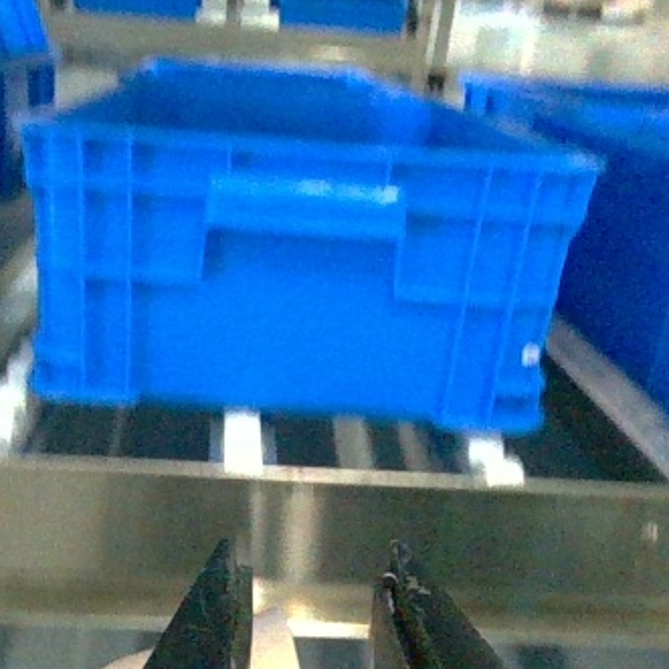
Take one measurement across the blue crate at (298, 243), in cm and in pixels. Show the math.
True span: about 29.4 cm
Edges: (36, 224), (560, 262)
Span in the image = sqrt((560 - 36)^2 + (262 - 224)^2) = 525 px
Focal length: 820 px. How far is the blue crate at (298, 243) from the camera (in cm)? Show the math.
Distance = focal length * true span / span in the image = 820 * 29.4 / 525 = 45.9 cm
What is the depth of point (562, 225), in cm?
44.4
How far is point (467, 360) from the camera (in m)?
0.476
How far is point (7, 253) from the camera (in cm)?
73.7
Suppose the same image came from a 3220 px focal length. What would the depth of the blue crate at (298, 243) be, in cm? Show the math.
Distance = focal length * true span / span in the image = 3220 * 29.4 / 525 = 180.3 cm
